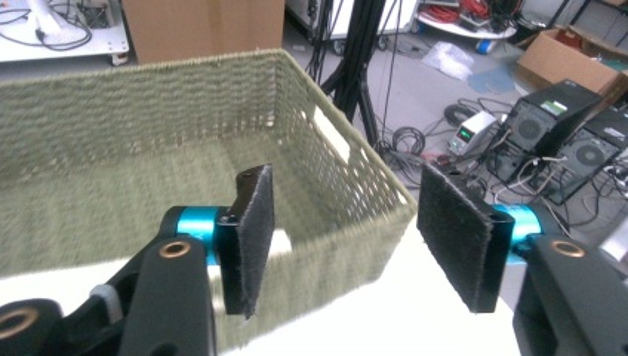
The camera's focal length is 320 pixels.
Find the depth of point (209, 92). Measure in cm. 38.2
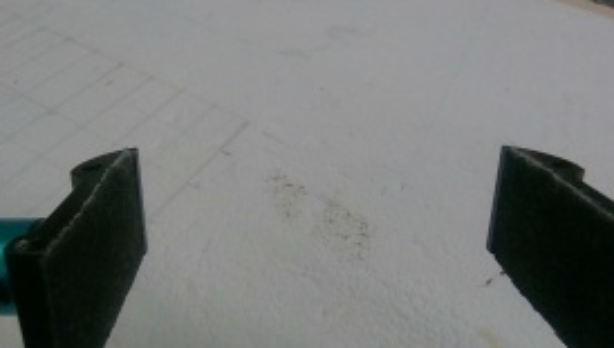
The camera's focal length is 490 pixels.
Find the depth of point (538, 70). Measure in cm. 30.1
